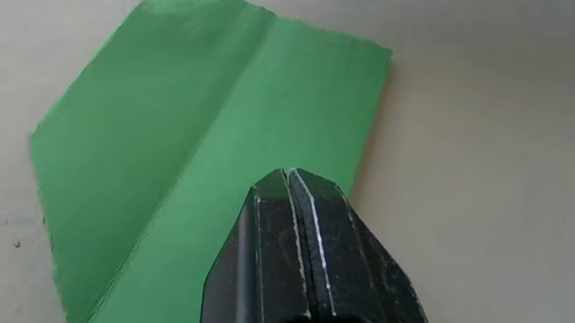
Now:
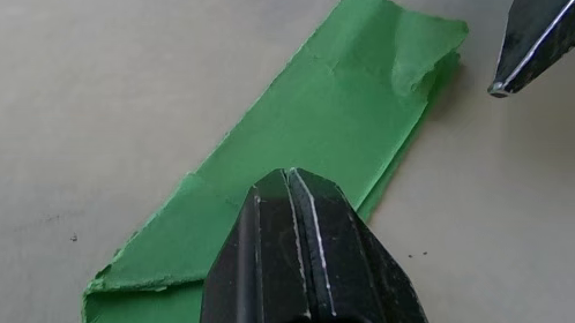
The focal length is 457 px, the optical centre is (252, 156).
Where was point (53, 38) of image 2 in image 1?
[35, 59]
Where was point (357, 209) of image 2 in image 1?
hidden
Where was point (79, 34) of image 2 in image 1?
[60, 57]
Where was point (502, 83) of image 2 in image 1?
moved
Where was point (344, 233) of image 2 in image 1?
on the gripper
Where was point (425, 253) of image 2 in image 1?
hidden
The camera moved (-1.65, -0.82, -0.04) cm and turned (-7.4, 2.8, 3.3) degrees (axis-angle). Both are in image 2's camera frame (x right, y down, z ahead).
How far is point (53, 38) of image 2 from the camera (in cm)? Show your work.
In image 1: (35, 59)
Lens distortion: small
With the camera's turn undone = (35, 59) rotated by (7.4, -2.8, -3.3) degrees = (-9, 6)
Disparity in x = -9 - 53 = -62 px
Pixels from centre = -9 - 252 = -261 px
Depth = (focal length * move right - pixels from centre * move ahead) / disparity = (457 * (-1.65) - (-261) * (-0.04)) / (-62) = (-754.05 - 10.44) / (-62) = -764.49 / (-62) = 12.3 cm
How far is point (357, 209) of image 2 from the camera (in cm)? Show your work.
In image 1: hidden, so can't triangulate
Estimated depth ~ 10.6 cm
